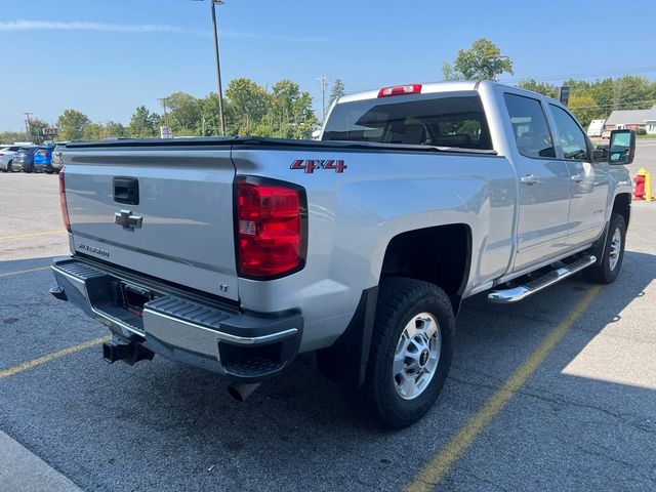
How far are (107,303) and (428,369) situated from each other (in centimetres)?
202

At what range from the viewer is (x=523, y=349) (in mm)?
4152

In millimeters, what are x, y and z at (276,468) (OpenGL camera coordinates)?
(-269, -1159, -2625)

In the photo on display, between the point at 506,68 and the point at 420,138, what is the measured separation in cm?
7685

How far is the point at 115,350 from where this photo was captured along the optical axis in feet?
9.18

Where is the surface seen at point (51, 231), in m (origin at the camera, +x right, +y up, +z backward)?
(-5.20, 0.28, -9.52)

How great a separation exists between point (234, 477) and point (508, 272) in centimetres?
254

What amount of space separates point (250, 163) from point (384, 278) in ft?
3.93

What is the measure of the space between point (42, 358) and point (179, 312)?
222cm

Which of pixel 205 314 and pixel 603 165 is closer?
pixel 205 314

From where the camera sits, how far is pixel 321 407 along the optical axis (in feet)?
10.6

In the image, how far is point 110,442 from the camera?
2836 mm

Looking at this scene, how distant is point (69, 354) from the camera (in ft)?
13.1

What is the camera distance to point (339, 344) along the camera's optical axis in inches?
103

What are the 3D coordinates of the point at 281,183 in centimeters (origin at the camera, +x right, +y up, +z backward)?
(-20, 26, -215)

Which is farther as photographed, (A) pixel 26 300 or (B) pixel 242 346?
(A) pixel 26 300

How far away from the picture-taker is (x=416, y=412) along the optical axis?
9.79 ft

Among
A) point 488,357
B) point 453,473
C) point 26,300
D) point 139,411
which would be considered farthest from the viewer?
point 26,300

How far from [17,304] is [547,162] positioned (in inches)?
206

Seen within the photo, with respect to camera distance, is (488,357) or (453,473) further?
(488,357)

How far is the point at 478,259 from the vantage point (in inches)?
134

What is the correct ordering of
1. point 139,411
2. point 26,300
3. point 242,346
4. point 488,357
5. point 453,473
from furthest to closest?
point 26,300 > point 488,357 > point 139,411 > point 453,473 > point 242,346

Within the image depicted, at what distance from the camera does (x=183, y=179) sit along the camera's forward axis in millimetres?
2408
